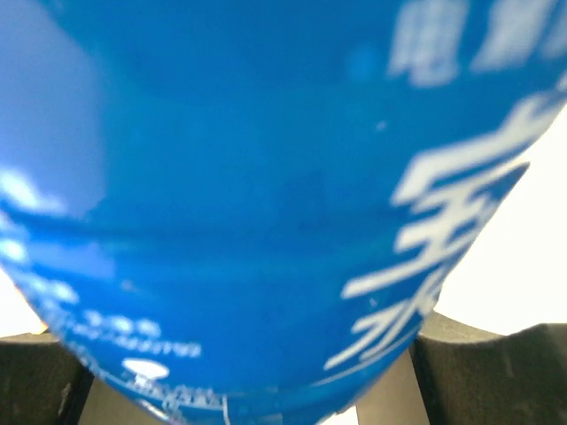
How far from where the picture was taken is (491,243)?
0.233 meters

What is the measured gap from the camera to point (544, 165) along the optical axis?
0.739ft
